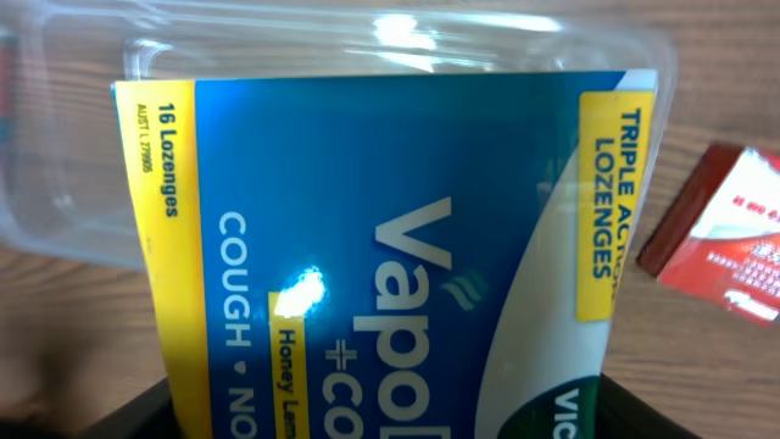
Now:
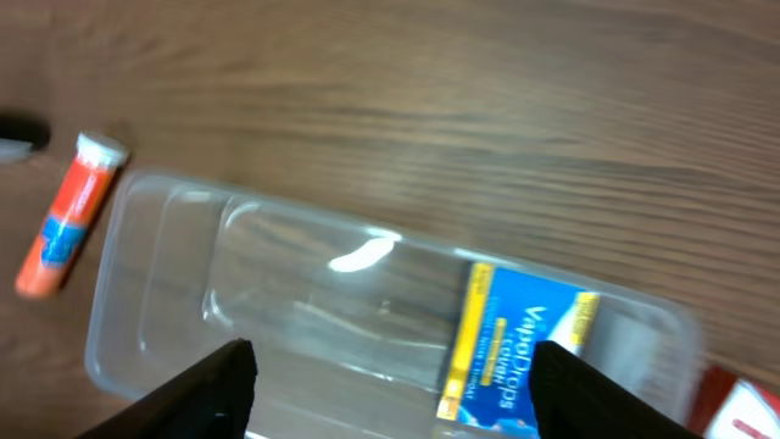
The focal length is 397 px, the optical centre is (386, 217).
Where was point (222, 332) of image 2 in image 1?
hidden
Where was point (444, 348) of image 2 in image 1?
hidden
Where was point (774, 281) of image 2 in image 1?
out of view
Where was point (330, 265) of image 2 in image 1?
hidden
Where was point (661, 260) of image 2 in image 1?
[642, 21]
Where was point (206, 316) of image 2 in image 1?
hidden
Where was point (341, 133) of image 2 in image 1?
out of view
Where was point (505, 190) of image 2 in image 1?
out of view
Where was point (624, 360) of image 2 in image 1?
hidden
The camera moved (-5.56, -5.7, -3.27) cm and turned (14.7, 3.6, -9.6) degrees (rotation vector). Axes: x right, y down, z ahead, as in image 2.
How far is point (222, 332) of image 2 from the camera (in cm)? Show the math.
Same point in image 1: hidden, so can't triangulate
Estimated depth ≈ 32.4 cm
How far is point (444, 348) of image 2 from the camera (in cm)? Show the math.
Same point in image 1: hidden, so can't triangulate
Estimated depth ≈ 30.2 cm
